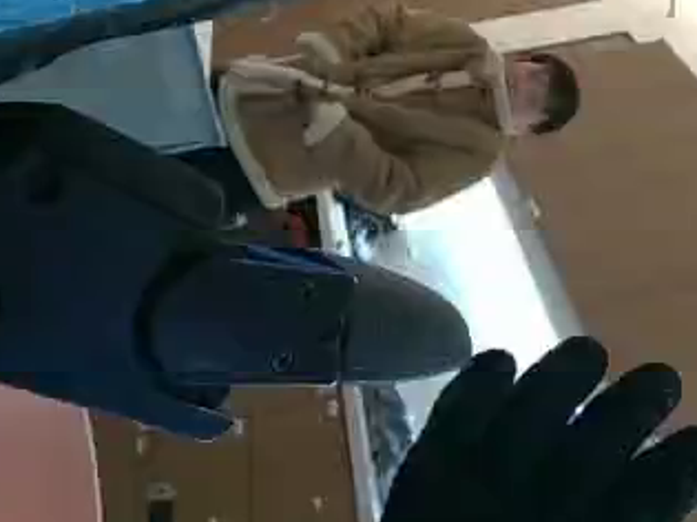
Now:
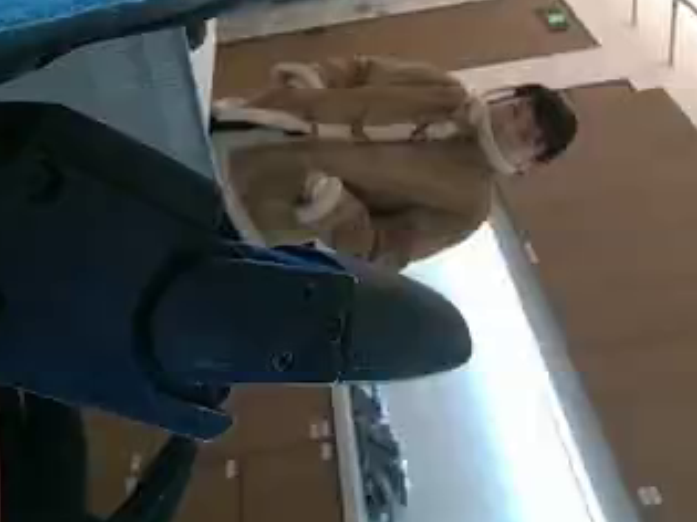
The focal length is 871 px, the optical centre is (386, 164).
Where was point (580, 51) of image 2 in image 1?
[580, 5]
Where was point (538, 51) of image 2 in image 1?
[538, 5]
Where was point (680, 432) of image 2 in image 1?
[685, 383]
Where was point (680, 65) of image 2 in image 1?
[681, 16]
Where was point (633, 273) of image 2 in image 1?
[637, 226]
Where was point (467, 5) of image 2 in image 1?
out of view
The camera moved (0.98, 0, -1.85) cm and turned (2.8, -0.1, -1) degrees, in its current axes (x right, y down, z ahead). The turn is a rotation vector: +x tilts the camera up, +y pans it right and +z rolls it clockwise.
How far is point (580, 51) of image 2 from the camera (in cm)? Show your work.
In image 1: (580, 5)
Lens distortion: small
Without the rotation = (580, 5) rotated by (-2.8, 0.1, 1) degrees = (582, 52)
Disparity in x = 582 - 580 = 2 px, too small to triangulate
Depth: about 473.7 cm
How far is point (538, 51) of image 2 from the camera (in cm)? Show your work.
In image 1: (538, 5)
Lens distortion: small
Without the rotation = (538, 5) rotated by (-2.8, 0.1, 1) degrees = (541, 51)
Disparity in x = 541 - 538 = 3 px, too small to triangulate
Depth: about 472.8 cm
